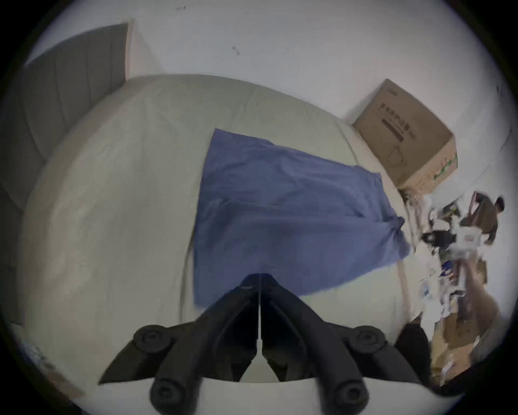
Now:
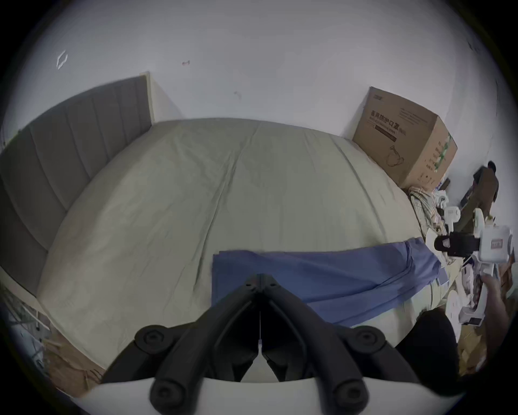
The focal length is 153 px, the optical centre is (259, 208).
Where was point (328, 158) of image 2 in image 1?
[332, 144]
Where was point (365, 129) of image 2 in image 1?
[370, 118]
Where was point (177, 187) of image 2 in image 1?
[139, 171]
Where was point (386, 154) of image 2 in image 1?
[387, 151]
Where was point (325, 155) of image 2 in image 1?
[329, 139]
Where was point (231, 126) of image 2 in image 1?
[221, 86]
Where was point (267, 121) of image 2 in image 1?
[264, 87]
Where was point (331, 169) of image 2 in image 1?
[337, 159]
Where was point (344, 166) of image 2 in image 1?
[348, 157]
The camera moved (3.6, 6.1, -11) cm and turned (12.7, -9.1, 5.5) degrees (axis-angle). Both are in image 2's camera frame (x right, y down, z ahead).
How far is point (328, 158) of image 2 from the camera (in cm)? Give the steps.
In image 1: (332, 144)
Lens distortion: too large to triangulate
Depth ≈ 61.8 cm
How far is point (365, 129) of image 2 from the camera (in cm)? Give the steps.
In image 1: (370, 118)
Lens distortion: too large to triangulate
Depth ≈ 86.1 cm
